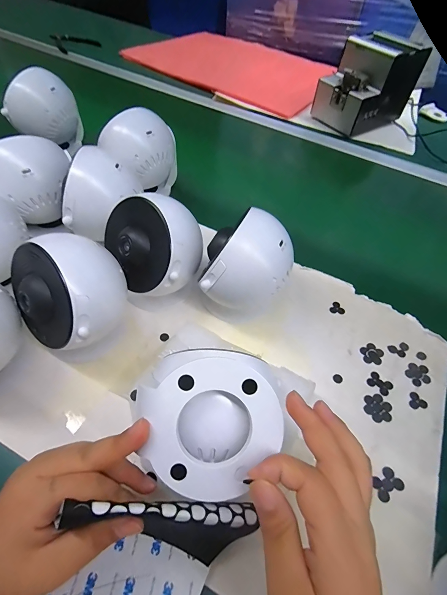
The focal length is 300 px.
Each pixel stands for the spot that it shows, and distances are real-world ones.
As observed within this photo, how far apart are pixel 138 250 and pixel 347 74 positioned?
2.080ft

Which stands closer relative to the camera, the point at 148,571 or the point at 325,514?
the point at 325,514

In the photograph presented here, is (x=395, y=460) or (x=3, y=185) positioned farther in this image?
(x=3, y=185)

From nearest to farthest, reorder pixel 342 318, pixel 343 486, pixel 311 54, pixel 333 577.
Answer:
pixel 333 577 < pixel 343 486 < pixel 342 318 < pixel 311 54

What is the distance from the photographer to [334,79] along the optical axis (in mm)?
661

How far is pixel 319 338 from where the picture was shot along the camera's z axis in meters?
0.364

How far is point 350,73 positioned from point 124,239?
0.635 metres

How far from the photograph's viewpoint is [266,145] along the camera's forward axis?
3.652ft

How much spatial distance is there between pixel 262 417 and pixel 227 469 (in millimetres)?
39

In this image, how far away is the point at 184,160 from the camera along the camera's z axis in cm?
111.3

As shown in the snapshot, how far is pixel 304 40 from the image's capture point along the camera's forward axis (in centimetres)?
94.2

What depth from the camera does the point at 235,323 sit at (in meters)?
0.366

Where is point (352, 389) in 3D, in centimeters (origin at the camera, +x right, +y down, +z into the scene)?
(14.0, 10.0, 32.9)

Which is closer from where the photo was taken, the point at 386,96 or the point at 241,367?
the point at 241,367

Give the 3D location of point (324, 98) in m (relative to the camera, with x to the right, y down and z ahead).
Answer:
(0.229, -0.452, 0.696)

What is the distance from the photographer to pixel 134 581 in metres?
0.218

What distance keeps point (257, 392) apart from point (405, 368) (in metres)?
0.244

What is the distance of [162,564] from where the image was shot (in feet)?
0.736

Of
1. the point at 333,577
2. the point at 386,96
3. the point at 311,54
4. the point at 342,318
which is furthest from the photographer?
the point at 311,54

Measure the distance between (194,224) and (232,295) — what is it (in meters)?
0.084

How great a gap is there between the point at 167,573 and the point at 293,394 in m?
0.170

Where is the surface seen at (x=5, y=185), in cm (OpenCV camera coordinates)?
(-25.0, -12.7, 35.1)

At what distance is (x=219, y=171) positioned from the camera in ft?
3.836
